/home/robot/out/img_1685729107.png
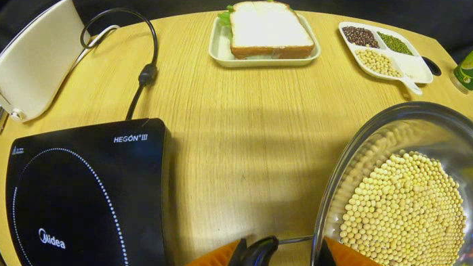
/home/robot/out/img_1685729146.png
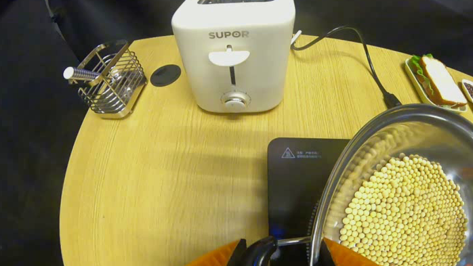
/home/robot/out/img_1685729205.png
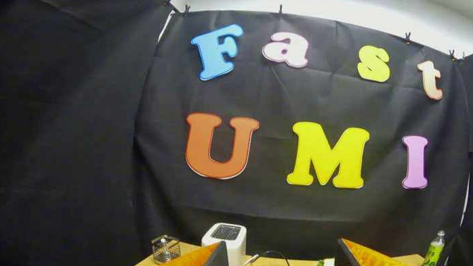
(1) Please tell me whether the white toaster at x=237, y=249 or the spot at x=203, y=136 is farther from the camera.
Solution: the spot at x=203, y=136
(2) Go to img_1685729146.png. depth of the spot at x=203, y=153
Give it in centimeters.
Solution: roughly 27.1 cm
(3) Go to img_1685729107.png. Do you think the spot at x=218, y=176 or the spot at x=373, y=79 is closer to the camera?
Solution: the spot at x=218, y=176
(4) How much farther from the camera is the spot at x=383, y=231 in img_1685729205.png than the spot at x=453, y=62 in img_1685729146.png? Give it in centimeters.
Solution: 34.4 cm
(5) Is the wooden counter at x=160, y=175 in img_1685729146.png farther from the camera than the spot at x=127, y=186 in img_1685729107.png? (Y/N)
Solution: Y
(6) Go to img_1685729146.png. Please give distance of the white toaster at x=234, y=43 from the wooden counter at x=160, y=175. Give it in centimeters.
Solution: roughly 19.5 cm
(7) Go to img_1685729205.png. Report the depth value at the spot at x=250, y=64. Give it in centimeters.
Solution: roughly 102.7 cm
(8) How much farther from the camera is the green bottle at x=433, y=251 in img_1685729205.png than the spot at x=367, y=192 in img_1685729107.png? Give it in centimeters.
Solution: 28.9 cm
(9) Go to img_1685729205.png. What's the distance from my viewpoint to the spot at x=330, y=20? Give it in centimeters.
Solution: roughly 104.1 cm
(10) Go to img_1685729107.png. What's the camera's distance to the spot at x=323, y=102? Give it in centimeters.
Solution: roughly 24.1 cm
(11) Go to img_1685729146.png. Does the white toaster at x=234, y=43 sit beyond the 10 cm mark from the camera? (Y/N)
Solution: Y
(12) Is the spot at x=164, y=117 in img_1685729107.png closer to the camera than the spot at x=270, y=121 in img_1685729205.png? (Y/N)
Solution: Y
